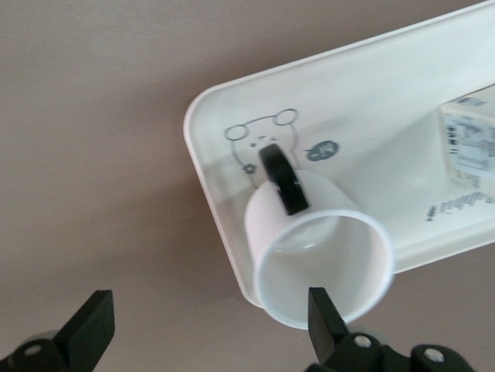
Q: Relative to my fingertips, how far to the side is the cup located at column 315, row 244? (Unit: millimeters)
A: 87 mm right to line up with the cup located at column 315, row 244.
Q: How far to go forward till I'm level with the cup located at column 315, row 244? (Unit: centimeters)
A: 14.6 cm or so.
